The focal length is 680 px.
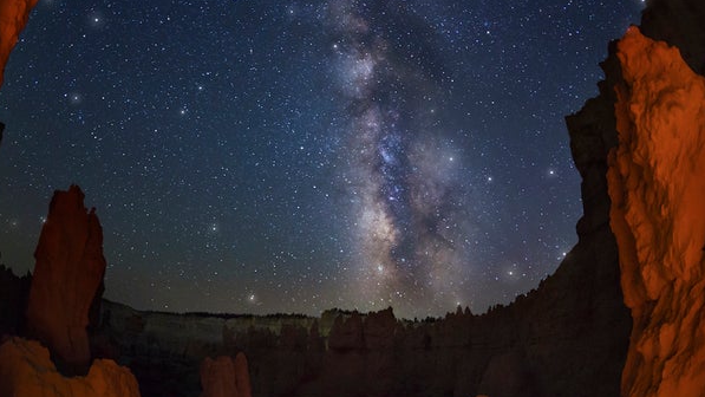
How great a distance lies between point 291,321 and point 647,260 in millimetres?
44856

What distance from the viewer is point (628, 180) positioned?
7.87 meters

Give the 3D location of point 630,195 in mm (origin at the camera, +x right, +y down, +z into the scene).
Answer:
(3133, -33, 7742)

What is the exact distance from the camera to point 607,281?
19514 mm

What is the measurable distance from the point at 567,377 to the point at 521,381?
2.01 metres

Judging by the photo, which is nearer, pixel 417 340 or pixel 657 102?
pixel 657 102

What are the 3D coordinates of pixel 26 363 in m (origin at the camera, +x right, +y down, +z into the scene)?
(-5.86, 2.96, 12.20)

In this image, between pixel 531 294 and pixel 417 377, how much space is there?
7.06 m

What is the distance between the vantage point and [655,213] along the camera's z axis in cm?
716

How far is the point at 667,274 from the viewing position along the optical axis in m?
7.06

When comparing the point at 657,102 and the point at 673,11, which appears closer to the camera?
the point at 657,102

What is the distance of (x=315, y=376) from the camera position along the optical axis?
94.0 ft

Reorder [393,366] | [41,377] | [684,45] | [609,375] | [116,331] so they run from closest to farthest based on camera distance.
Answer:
[41,377], [684,45], [609,375], [393,366], [116,331]

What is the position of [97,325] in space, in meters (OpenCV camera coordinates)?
(-9.80, 4.88, 26.12)

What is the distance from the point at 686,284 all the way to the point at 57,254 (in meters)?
17.0

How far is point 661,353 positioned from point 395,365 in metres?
22.3

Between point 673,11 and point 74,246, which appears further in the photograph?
point 74,246

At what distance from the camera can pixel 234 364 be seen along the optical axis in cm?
2228

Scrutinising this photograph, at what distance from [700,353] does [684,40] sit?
11.5 meters

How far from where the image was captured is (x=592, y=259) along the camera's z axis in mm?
20500

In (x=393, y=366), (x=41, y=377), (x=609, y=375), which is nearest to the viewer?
(x=41, y=377)

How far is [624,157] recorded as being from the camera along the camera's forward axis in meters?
8.04

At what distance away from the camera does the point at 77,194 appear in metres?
20.0
